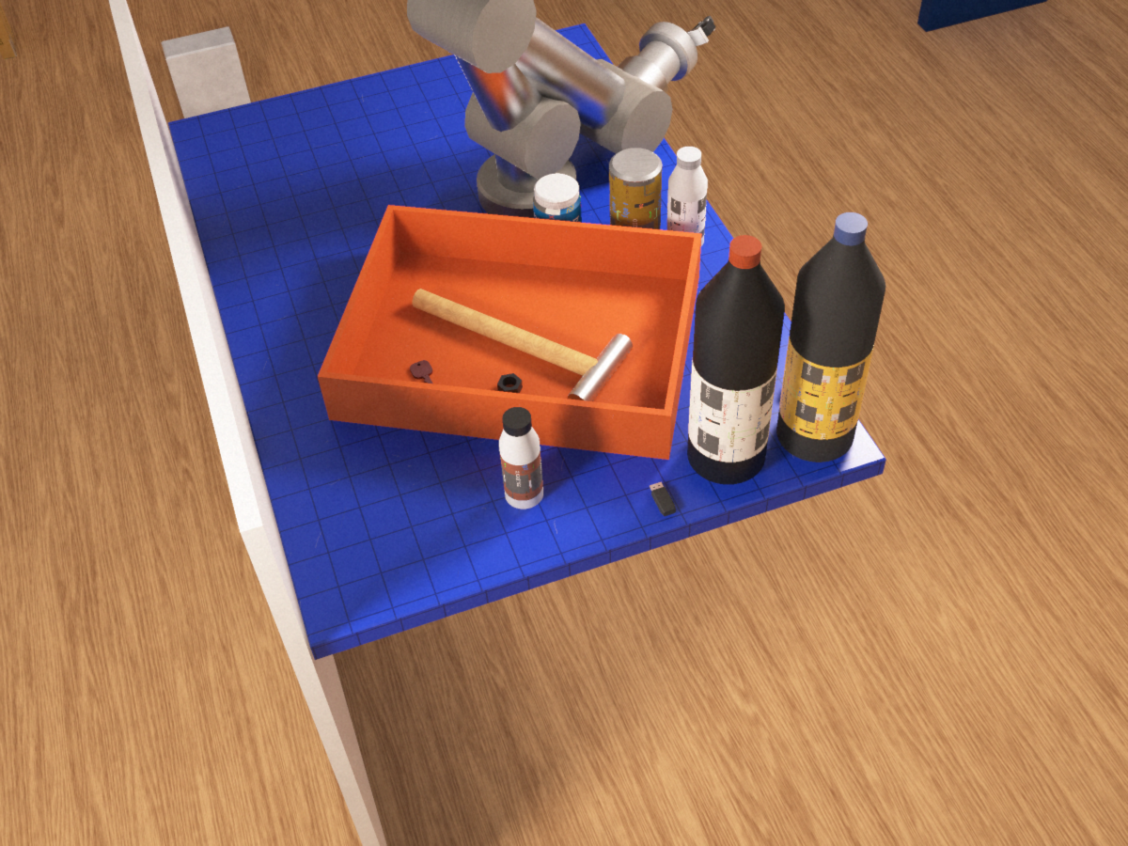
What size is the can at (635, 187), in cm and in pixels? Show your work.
True span ≈ 9.8 cm
Edge pixels: (635, 148), (635, 227)
Span in the image = 227 - 148 = 79 px
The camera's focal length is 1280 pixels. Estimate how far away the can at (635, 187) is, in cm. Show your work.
Distance from the camera = focal length · true span / span in the image = 1280 · 9.8 / 79 = 158.8 cm
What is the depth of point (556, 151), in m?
1.658
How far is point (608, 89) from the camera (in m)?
1.656
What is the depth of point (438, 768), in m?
2.085
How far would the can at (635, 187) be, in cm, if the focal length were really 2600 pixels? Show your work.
Distance from the camera = focal length · true span / span in the image = 2600 · 9.8 / 79 = 322.5 cm
